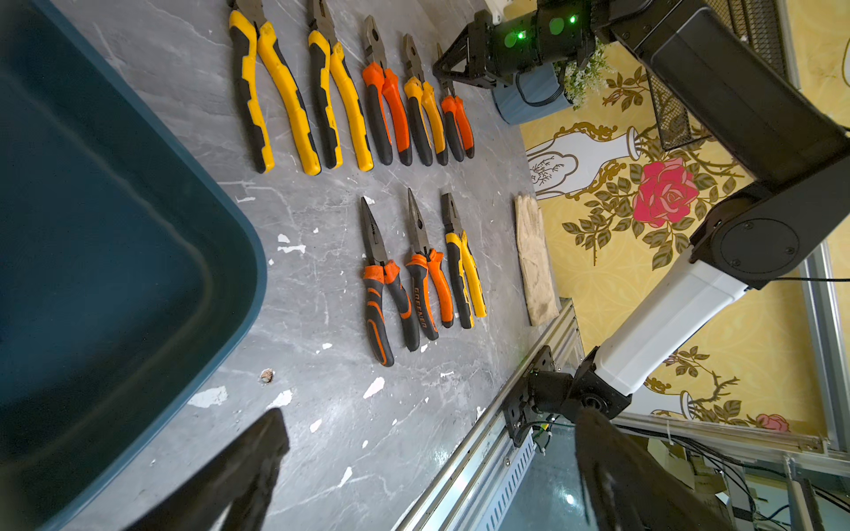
fingertips to the yellow handle at (267, 47): 29.5 centimeters.
fingertip plane to the yellow-and-black pliers at (461, 262): 29.7 centimeters.
the yellow-and-black pliers at (461, 262) offset left or right: Right: 4.8 centimeters.
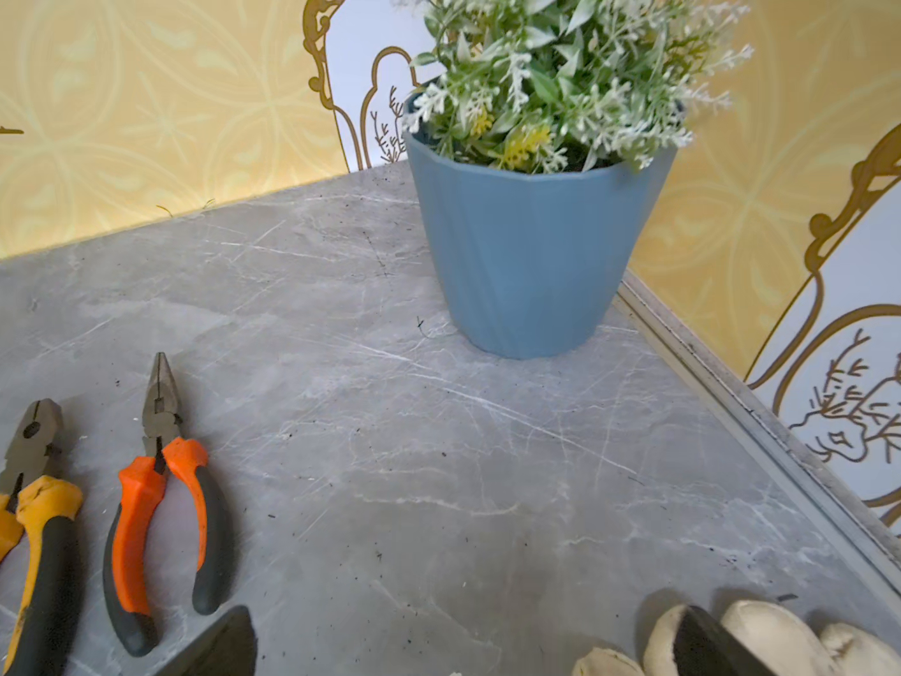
fingertips to the blue plant pot at (533, 240): 16.1 centimeters.
fingertip plane to the orange-handled pliers at (176, 453): 12.4 centimeters.
the orange-handled pliers at (176, 453) offset left or right: Left: 14.9 centimeters.
